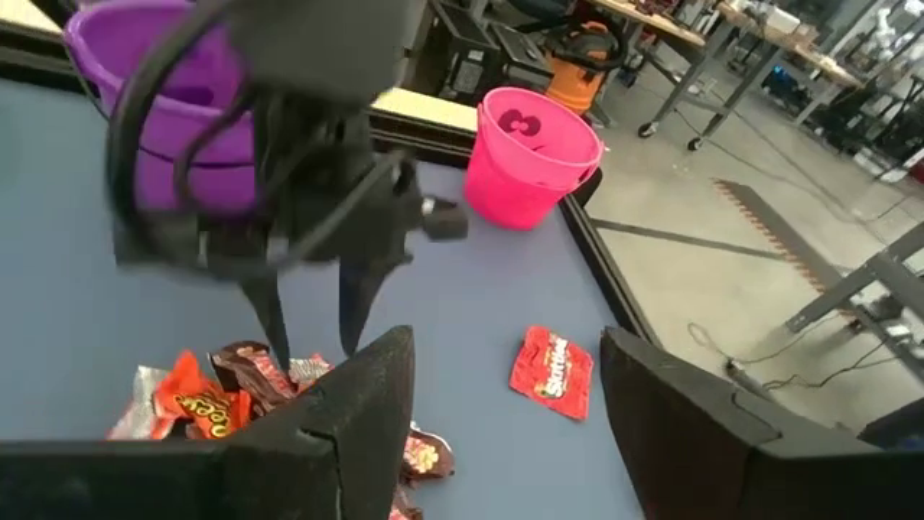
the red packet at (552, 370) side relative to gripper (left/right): right
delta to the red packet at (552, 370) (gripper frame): 67 mm to the right / 184 mm down / 266 mm forward
